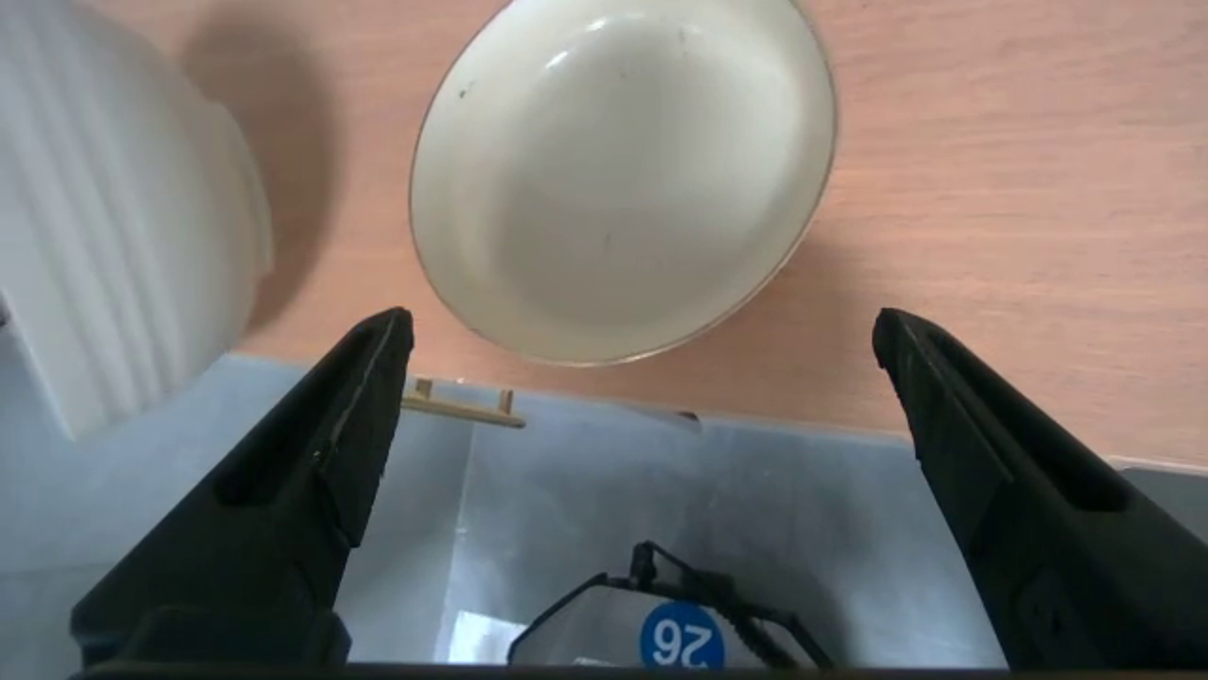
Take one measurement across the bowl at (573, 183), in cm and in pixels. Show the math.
Actual span ≈ 13.6 cm
Edge pixels: (412, 183), (825, 183)
Apparent span = 825 − 412 = 413 px
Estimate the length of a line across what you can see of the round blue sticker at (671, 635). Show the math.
Actual span ≈ 9.1 cm
Edge pixels: (640, 635), (720, 635)
Apparent span = 720 − 640 = 80 px
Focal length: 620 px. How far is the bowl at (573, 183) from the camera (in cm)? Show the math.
Depth = focal length × actual span ÷ apparent span = 620 × 13.6 ÷ 413 = 20.4 cm
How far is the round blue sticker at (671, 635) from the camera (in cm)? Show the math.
Depth = focal length × actual span ÷ apparent span = 620 × 9.1 ÷ 80 = 70.5 cm
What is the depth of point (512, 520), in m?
1.054
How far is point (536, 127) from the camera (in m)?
0.239
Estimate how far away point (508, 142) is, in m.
0.239
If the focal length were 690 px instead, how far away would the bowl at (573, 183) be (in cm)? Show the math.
Depth = focal length × actual span ÷ apparent span = 690 × 13.6 ÷ 413 = 22.7 cm
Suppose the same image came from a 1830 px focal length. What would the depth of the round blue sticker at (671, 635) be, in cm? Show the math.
Depth = focal length × actual span ÷ apparent span = 1830 × 9.1 ÷ 80 = 208.2 cm
